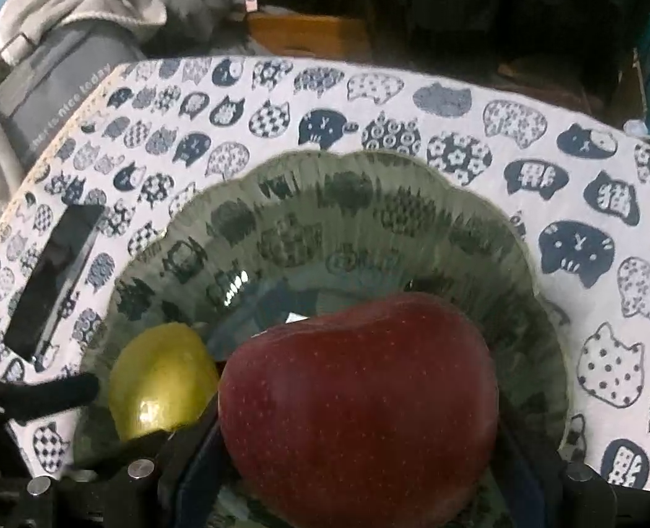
[request] For the tablecloth seen at <610, 194> and the red apple seen at <358, 413>, which is farther from the camera?
[reply] tablecloth
[request] Pick the farther one: point <606, 464> or point <502, 153>.
[reply] point <502, 153>
[request] Camera-to-point <558, 300> range? (in m) Just the number.
[reply] 0.151
[request] How far back from the lens is point <172, 162>? (in m) Just the number.
[reply] 0.317
[request] Tell me how far into the scene point <423, 392> sits, measured from the camera. (in m) Just the number.
[reply] 0.071
